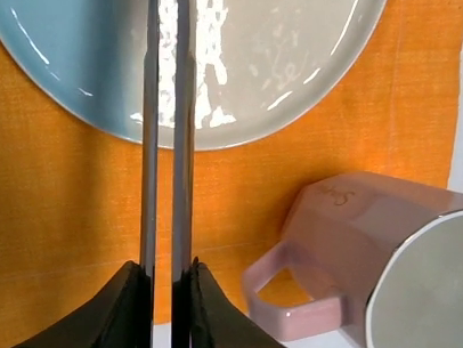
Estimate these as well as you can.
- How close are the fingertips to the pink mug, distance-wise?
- roughly 8.6 cm
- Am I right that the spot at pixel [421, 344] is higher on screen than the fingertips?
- no
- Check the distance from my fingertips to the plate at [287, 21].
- roughly 15.6 cm
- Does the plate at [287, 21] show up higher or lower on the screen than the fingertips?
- higher
